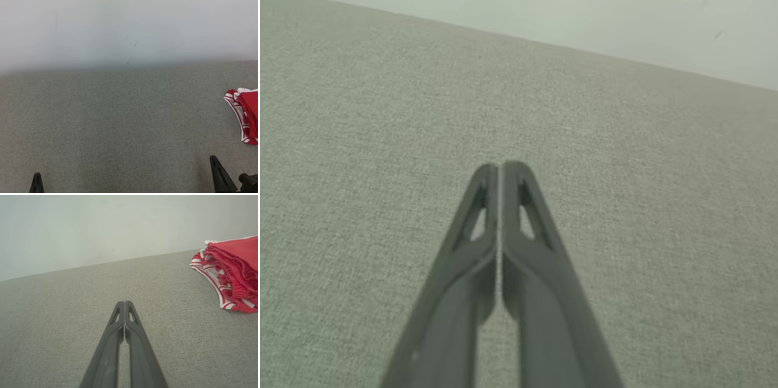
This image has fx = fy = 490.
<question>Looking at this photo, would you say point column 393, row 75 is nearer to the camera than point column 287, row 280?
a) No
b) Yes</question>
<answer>a)</answer>
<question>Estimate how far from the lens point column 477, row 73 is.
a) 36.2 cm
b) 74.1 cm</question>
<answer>a)</answer>
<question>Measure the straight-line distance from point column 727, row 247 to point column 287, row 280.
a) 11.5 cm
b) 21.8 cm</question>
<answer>b)</answer>
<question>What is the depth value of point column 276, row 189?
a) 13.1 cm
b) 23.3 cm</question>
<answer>b)</answer>
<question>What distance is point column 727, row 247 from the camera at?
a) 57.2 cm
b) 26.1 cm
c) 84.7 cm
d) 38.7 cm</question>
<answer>b)</answer>
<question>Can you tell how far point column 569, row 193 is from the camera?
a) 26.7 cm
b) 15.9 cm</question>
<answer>a)</answer>
